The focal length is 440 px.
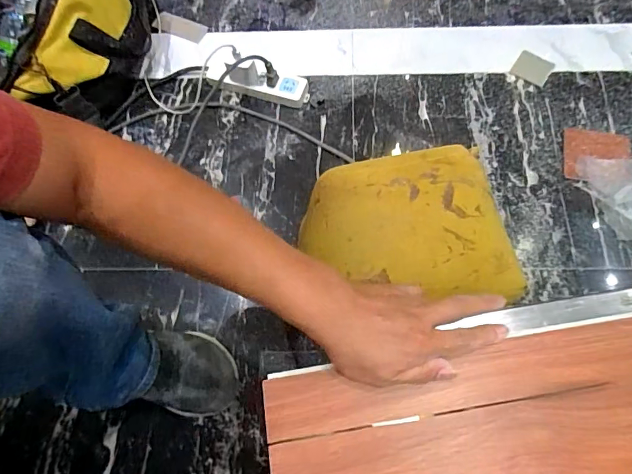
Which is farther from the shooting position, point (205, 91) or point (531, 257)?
point (205, 91)

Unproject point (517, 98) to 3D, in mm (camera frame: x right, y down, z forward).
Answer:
(399, -275, 830)

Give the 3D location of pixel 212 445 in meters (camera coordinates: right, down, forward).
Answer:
(-0.149, 0.300, 0.669)

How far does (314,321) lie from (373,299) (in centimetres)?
6.1

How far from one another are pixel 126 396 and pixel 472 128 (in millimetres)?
717

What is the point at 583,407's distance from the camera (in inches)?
15.21

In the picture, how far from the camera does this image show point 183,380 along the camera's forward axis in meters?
0.644

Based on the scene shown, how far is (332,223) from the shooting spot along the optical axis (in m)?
0.494

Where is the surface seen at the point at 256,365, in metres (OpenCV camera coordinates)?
(-0.092, 0.197, 0.707)

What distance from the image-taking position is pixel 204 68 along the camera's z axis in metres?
0.888

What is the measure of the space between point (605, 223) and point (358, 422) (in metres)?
0.600

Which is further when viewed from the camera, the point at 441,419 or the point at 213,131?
the point at 213,131

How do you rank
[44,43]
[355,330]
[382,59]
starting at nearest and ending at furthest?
[355,330] → [44,43] → [382,59]

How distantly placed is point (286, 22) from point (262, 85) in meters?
0.202

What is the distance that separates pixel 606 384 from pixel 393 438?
194mm

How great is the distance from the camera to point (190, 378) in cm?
64.8

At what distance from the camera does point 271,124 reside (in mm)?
842

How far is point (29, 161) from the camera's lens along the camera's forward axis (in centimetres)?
28.5

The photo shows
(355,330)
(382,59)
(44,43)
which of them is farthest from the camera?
(382,59)

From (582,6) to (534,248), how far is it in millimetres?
592

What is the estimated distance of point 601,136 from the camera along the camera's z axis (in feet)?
2.597

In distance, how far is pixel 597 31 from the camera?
876 mm

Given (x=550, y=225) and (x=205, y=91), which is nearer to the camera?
(x=550, y=225)
